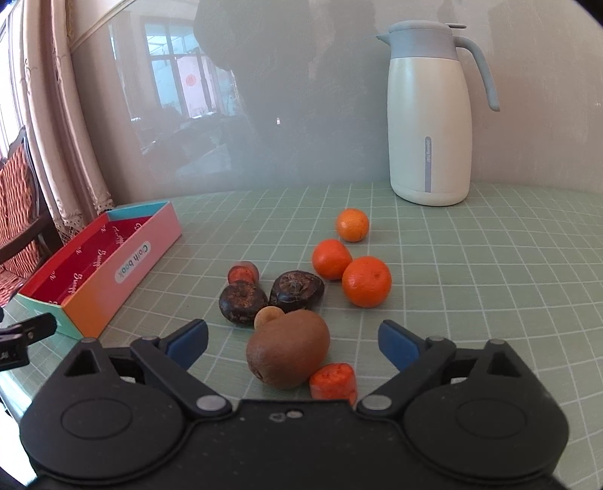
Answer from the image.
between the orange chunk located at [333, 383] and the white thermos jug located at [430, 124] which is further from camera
white thermos jug
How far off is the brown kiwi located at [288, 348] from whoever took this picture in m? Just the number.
0.173
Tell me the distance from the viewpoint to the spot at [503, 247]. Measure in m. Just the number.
0.264
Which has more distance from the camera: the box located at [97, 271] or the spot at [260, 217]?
spot at [260, 217]
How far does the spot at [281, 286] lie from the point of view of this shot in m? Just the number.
0.243
